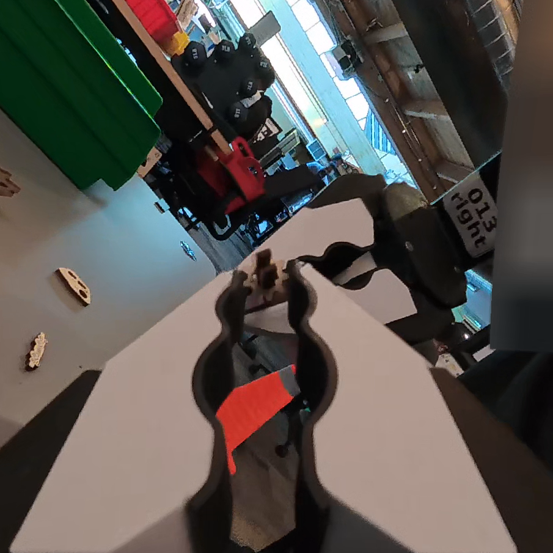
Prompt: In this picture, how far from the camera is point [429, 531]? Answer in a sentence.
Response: The z-distance from the camera to point [429, 531] is 63 millimetres.

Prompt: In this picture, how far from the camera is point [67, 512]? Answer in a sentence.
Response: The z-distance from the camera to point [67, 512] is 64 millimetres.

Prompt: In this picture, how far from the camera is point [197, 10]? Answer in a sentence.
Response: The z-distance from the camera to point [197, 10] is 3368 millimetres.

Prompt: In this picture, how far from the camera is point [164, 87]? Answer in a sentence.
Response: The z-distance from the camera to point [164, 87] is 1800 millimetres.

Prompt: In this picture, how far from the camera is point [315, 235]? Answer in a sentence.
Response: The z-distance from the camera to point [315, 235] is 215 millimetres.

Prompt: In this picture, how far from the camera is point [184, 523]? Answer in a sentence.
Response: The z-distance from the camera to point [184, 523] is 65 millimetres.

